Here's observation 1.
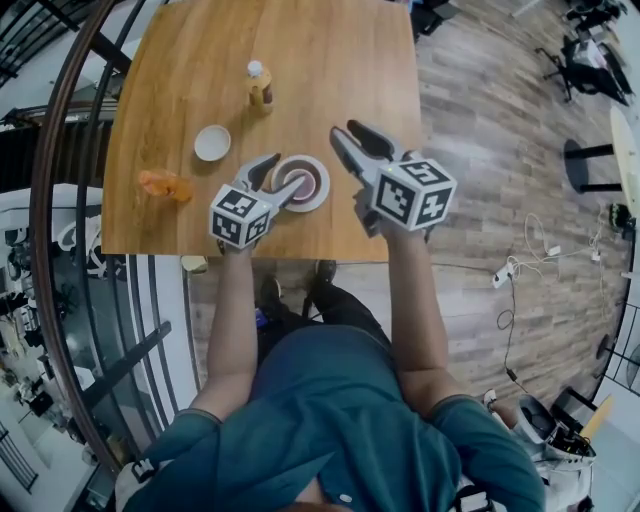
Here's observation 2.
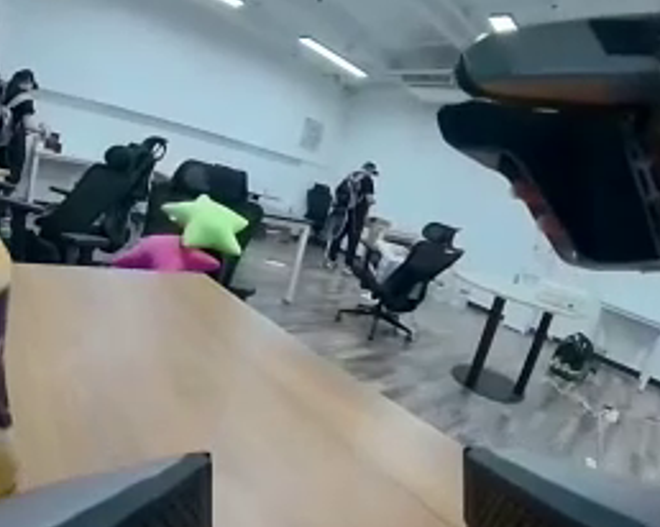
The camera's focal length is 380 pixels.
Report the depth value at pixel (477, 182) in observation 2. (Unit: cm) 520 centimetres
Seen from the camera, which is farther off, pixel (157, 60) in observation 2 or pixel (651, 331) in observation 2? Pixel (157, 60) in observation 2
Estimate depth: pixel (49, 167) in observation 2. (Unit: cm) 423 centimetres
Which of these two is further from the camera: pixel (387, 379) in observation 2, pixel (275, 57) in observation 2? Pixel (275, 57) in observation 2
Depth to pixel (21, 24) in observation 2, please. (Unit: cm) 346 centimetres
